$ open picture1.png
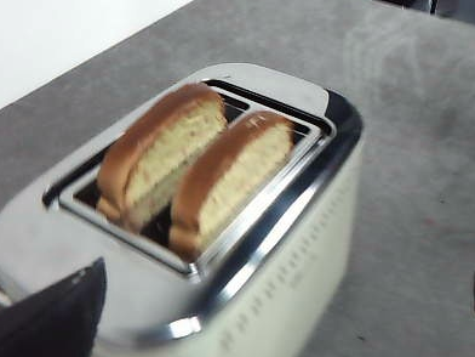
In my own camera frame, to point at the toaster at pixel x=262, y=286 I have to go down.
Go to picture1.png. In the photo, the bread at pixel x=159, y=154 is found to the left of the gripper.
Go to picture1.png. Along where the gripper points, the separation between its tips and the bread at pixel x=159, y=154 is 7.9 inches.
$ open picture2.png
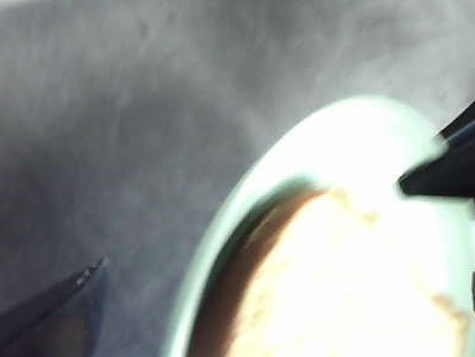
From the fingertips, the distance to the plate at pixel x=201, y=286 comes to 1.0 inches.
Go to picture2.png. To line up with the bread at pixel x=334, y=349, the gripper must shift right.
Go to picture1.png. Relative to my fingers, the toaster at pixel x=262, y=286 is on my left.
